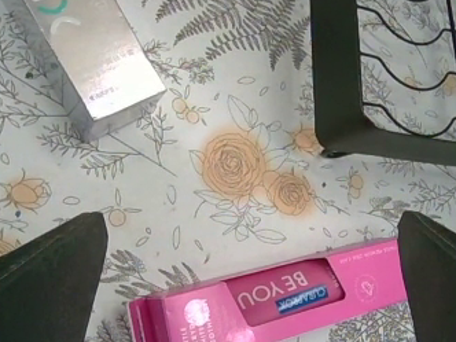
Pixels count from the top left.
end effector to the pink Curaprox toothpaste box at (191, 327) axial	2 cm
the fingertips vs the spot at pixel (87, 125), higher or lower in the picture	lower
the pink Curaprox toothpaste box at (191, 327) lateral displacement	3 cm left
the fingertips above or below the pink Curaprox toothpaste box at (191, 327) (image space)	above
